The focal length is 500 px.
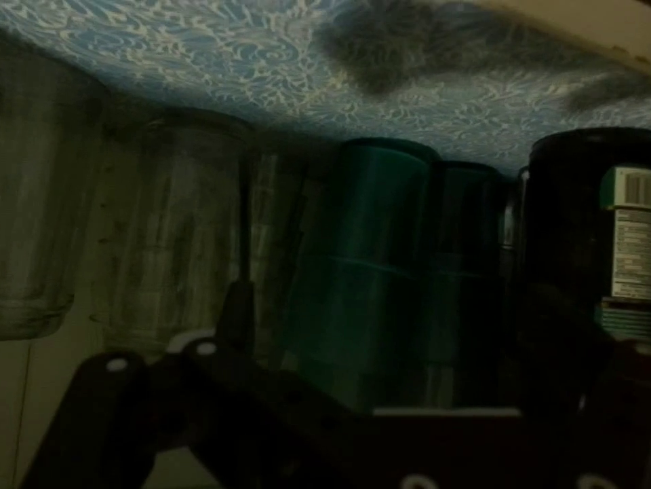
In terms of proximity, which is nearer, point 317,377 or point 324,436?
point 324,436

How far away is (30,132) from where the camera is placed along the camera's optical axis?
0.240 meters

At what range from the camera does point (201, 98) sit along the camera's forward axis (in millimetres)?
268

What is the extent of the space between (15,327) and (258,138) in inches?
7.42

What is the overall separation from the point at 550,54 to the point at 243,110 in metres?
0.160

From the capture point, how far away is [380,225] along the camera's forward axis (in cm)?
31.9

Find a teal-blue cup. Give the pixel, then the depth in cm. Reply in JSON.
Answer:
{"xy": [380, 210], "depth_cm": 32.0}

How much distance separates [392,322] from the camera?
322 millimetres

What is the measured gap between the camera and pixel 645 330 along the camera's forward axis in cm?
24.7

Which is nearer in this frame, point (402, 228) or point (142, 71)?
point (142, 71)

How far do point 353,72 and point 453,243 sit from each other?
18.0cm

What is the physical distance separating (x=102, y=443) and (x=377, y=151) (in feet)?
0.867

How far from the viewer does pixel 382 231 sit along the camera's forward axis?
31.9 centimetres

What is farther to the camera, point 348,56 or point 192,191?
point 192,191

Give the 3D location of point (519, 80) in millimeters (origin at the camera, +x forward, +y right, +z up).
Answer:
(217, 81, 69)

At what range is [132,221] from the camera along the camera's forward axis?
1.004 ft

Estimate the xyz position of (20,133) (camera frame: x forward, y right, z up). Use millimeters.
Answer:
(237, -151, 55)

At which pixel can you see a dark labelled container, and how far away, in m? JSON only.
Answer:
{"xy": [594, 218], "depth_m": 0.263}

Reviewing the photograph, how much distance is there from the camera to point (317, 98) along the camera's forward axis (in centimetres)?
25.5
